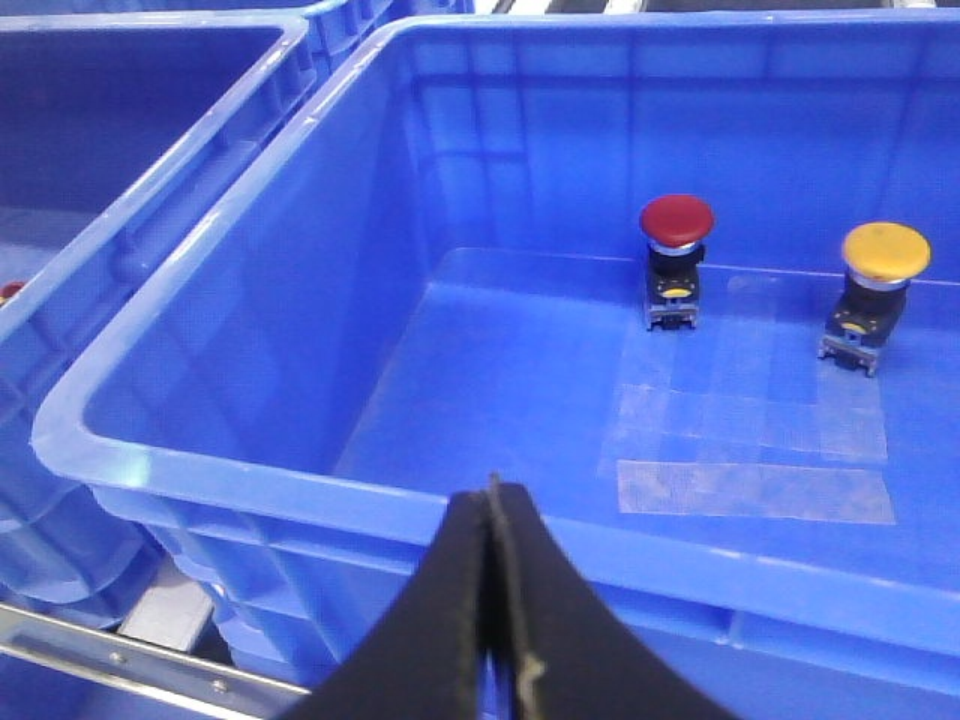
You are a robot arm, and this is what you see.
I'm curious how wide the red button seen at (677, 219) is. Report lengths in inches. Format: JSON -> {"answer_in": 1.5}
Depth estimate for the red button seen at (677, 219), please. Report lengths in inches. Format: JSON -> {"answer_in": 15.9}
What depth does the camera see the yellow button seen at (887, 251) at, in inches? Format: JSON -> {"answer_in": 14.2}
